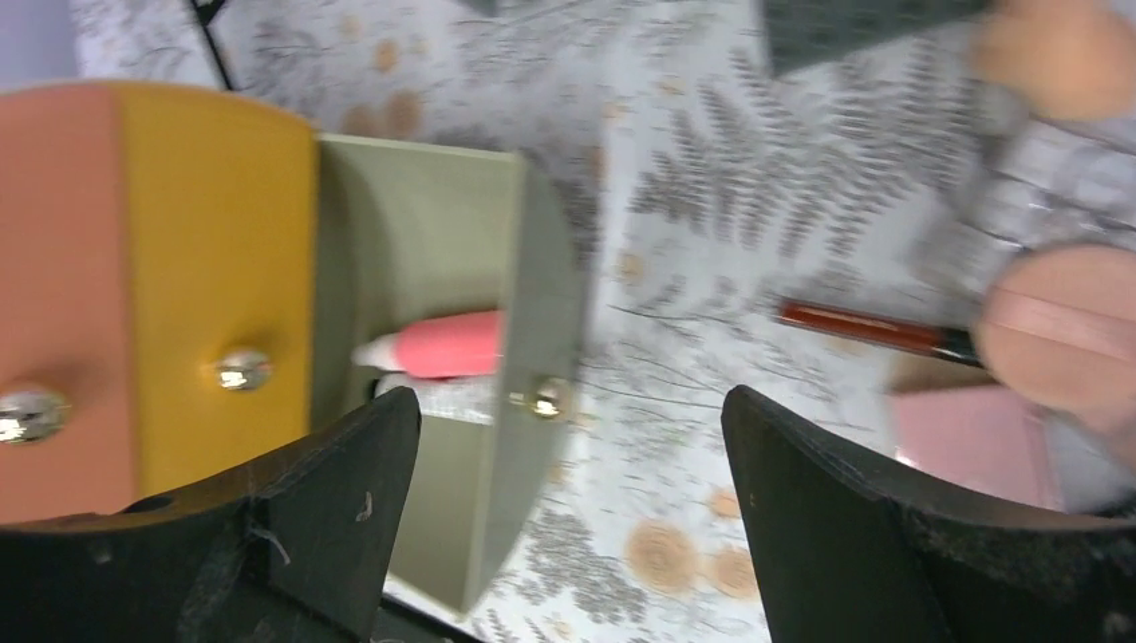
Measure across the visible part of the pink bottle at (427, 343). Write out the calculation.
Physical size ≈ 3.3 cm
Edges: (425, 320), (431, 378)
Apparent size = sqrt((431 - 425)^2 + (378 - 320)^2) = 58 px
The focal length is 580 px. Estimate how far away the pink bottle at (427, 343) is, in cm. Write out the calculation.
Depth = focal length * physical size / apparent size = 580 * 3.3 / 58 = 33.0 cm
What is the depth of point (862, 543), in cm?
7.8
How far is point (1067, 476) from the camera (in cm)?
22.7
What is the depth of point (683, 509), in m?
0.311
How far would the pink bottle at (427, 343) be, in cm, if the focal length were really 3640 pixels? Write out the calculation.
Depth = focal length * physical size / apparent size = 3640 * 3.3 / 58 = 207.1 cm
